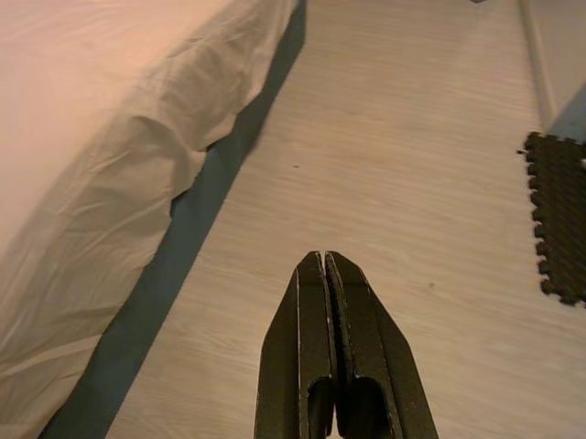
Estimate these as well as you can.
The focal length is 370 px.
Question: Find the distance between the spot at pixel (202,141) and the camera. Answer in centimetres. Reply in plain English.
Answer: The camera is 79.5cm from the spot at pixel (202,141).

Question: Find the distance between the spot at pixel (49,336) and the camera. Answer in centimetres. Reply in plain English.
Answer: The camera is 48.5cm from the spot at pixel (49,336).

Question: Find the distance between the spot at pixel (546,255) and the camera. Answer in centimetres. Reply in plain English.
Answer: The camera is 93.4cm from the spot at pixel (546,255).

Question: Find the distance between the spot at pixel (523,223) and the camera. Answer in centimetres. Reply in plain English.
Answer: The camera is 99.8cm from the spot at pixel (523,223).

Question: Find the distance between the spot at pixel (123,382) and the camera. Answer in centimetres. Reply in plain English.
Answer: The camera is 72.8cm from the spot at pixel (123,382).

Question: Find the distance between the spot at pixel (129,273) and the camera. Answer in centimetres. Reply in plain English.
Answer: The camera is 61.1cm from the spot at pixel (129,273).

